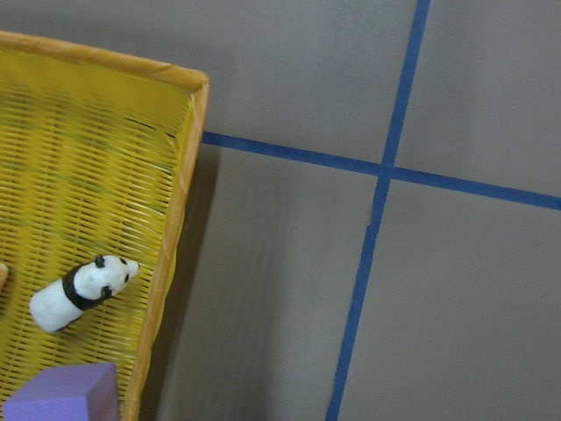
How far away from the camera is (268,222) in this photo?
33.7 centimetres

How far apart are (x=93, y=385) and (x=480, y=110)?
369 millimetres

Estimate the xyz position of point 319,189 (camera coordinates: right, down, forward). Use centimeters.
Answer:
(3.1, -1.6, 33.3)

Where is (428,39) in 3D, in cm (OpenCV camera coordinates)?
(11.6, -13.4, 32.1)

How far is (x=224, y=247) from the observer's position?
1.118 feet

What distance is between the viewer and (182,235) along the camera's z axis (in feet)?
1.125

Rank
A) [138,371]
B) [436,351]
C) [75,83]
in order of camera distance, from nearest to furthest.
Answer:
[138,371]
[75,83]
[436,351]

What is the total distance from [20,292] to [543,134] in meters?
0.452

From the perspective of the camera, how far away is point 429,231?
32.8 cm

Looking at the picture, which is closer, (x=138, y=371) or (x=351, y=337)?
(x=138, y=371)

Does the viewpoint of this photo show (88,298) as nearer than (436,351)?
Yes

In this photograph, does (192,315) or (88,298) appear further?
(192,315)

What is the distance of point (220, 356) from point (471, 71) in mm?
310

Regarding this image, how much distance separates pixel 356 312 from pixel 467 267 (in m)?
0.097

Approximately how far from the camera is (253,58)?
0.334m

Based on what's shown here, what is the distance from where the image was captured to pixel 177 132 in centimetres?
32.0

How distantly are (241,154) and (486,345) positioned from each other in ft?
0.829

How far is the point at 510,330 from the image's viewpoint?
1.067 ft

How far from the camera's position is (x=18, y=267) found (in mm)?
350

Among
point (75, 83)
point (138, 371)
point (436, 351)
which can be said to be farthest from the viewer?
point (436, 351)

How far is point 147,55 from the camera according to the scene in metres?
0.342

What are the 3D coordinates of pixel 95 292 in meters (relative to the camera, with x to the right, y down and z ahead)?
(-0.135, 0.060, 0.293)

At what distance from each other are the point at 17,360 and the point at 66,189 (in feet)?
0.519
